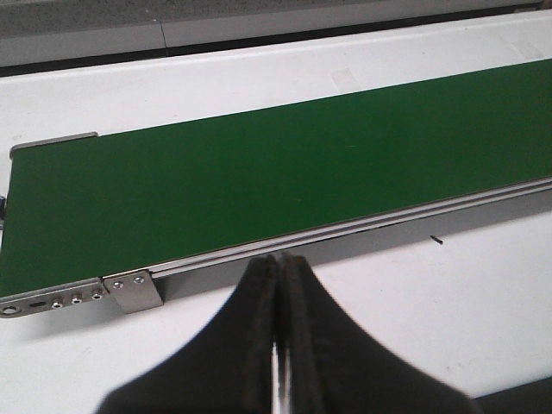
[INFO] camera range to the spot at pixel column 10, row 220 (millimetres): 350
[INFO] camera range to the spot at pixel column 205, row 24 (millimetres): 572
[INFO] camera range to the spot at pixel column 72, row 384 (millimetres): 341
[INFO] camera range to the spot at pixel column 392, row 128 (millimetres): 422
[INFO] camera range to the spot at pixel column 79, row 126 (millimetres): 510
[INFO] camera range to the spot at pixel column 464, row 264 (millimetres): 412
